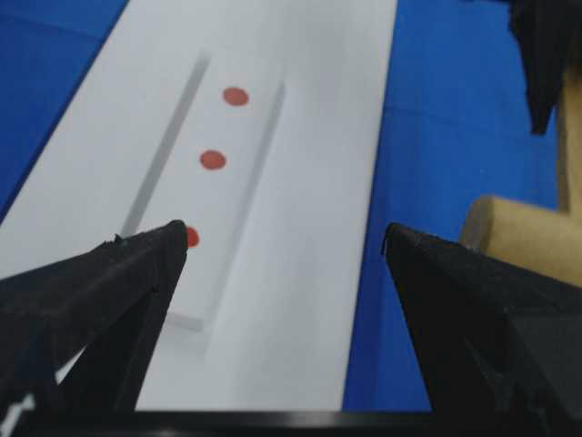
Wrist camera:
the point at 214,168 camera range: 364 mm.
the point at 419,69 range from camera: 478 mm.
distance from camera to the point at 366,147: 416 mm.
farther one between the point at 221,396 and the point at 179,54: The point at 179,54.
